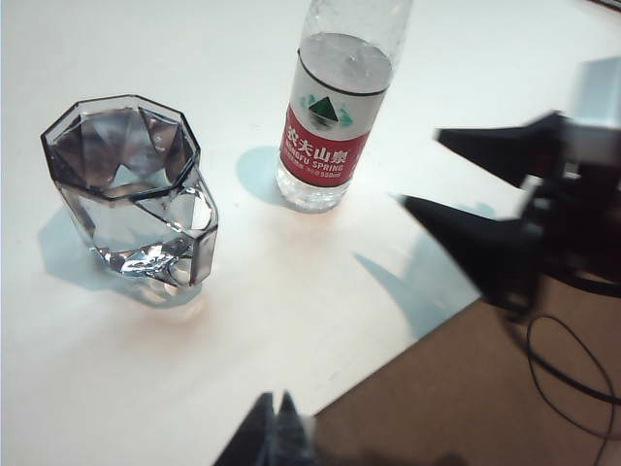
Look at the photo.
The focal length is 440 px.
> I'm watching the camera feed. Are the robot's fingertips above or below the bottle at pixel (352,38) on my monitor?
The robot's fingertips appear below the bottle at pixel (352,38) in the camera image.
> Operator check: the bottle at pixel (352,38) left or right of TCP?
Right.
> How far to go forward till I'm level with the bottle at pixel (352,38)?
Roughly 0.22 m ahead of the tips.
